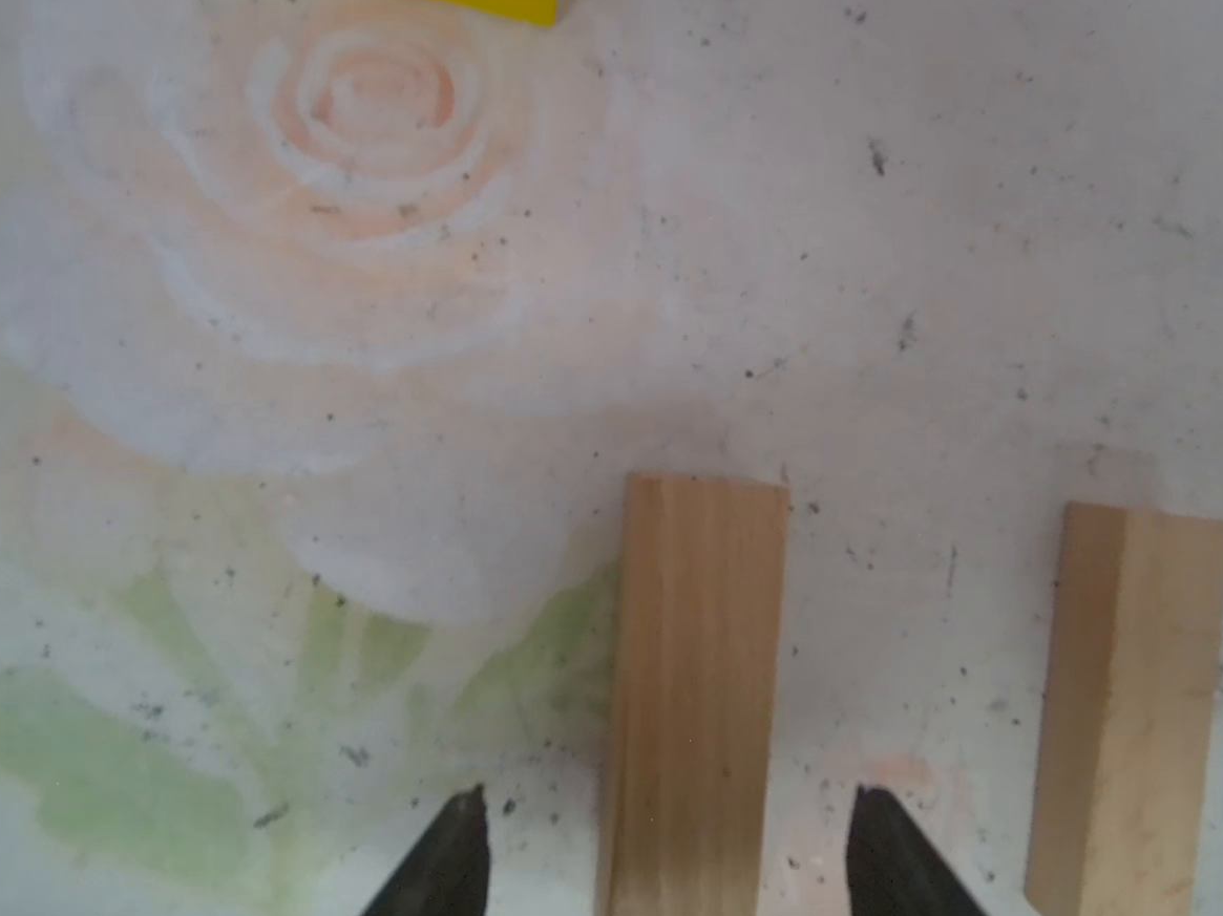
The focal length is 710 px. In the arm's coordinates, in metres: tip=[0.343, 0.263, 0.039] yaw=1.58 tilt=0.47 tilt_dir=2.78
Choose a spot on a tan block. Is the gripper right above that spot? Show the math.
Tan block: at (691, 733)
Where the gripper would land: (646, 778)
Gap right in the picture ≈ 0.007 m
Gap up in the picture ≈ 0.006 m
Picture right, in the arm's axes = (cos(yaw), sin(yaw)) = (cos(1.58), sin(1.58)) = (-0.009, 1.000)
Picture up, in the arm's axes = (-sin(yaw), cos(yaw)) = (-1.000, -0.009)
Move = gap right × picture right + gap up × picture up = 0.007 × (-0.009, 1.000) + 0.006 × (-1.000, -0.009) = (-0.006, 0.007) m
New position = tip + move = (0.343, 0.263) + (-0.006, 0.007) = (0.337, 0.270) m
Distance to move = √((-0.006)² + 0.007²) = 0.009 m
Lined up (within 0.02 m)? 0.009 < 0.02, so yes
